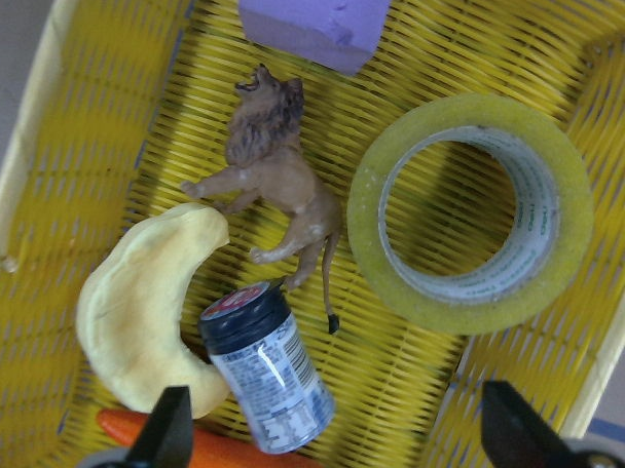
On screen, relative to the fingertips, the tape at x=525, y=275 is higher.
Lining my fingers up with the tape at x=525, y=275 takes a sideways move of 4 inches to the right.
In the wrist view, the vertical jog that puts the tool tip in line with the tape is 1 inch up.
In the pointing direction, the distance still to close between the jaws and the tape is 3 inches.
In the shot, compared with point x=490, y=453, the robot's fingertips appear higher.
